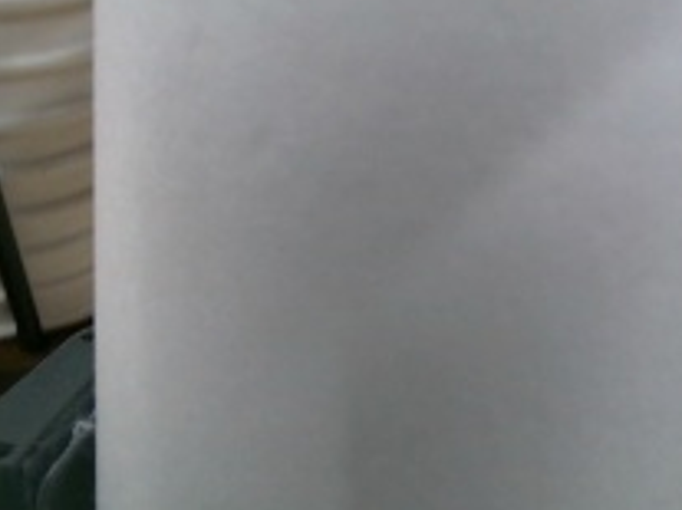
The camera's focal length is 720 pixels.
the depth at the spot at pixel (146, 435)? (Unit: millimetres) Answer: ~52 mm.
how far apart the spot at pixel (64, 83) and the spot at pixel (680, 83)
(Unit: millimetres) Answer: ~162 mm.
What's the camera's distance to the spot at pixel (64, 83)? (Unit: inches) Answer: ~6.9 in.
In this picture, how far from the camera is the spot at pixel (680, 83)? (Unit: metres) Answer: ~0.041 m.
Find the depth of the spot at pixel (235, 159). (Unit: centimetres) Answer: ~4.5 cm.
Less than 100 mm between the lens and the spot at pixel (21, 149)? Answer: No.
